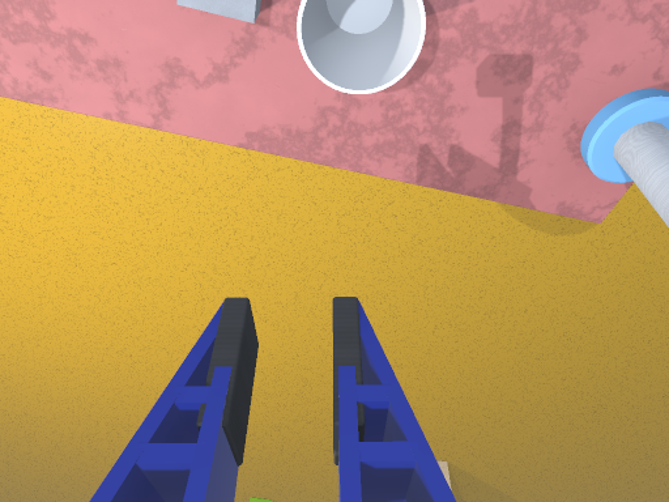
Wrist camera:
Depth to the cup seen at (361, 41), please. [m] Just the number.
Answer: 0.37
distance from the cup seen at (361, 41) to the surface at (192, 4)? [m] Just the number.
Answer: 0.13
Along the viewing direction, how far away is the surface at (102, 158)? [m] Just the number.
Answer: 1.21
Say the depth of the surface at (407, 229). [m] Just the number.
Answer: 1.34
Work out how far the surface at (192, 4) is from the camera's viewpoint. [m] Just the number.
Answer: 0.34
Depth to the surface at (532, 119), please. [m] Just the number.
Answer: 0.43
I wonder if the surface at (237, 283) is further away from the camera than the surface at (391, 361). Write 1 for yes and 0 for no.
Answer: 0
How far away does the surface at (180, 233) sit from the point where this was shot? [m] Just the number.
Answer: 1.38
